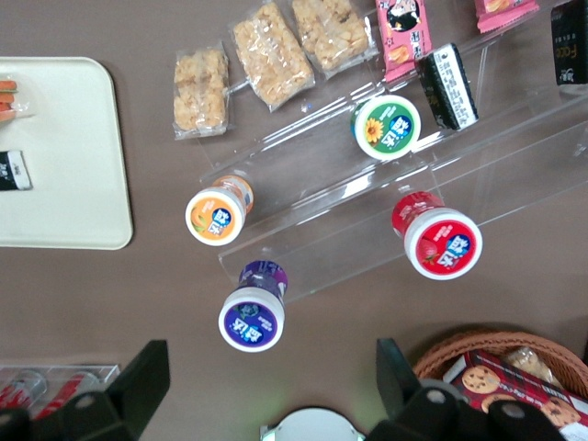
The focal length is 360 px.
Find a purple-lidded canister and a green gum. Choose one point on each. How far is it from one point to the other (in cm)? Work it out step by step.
Purple-lidded canister: at (253, 319), depth ~ 29.5 cm
Green gum: at (386, 127), depth ~ 30.2 cm
Gap across the image ~ 19.8 cm
Depth gap = 30.2 - 29.5 = 0.7 cm
Distance = sqrt(gap across the image**2 + depth gap**2) = sqrt(19.8**2 + 0.7**2) = 19.8 cm
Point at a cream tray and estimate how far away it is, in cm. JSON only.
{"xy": [55, 138], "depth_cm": 49.2}
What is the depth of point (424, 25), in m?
0.369
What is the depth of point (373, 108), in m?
0.298
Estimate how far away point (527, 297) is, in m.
0.523
